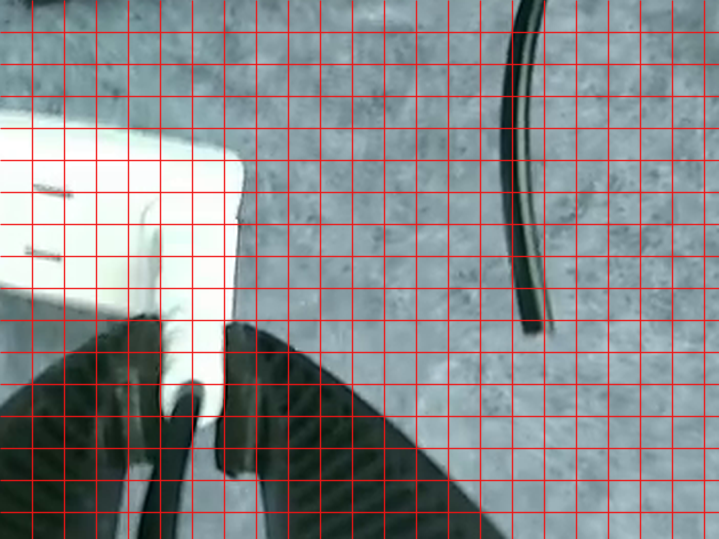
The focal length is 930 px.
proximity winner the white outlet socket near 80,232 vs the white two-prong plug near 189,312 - the white two-prong plug
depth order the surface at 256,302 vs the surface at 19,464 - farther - the surface at 256,302
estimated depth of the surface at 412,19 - 18 cm
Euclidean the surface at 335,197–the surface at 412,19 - 4 cm
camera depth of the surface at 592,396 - 20 cm
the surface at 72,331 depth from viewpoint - 19 cm
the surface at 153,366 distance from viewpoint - 12 cm
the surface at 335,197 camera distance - 19 cm
